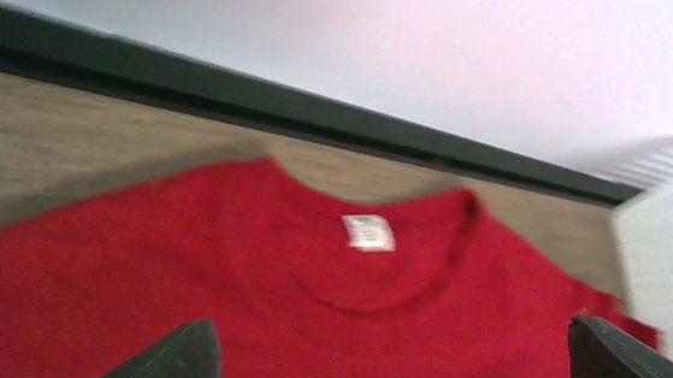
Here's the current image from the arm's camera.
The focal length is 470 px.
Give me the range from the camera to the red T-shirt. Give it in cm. 28.8 centimetres.
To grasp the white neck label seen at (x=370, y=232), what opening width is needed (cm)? 2.1 centimetres.
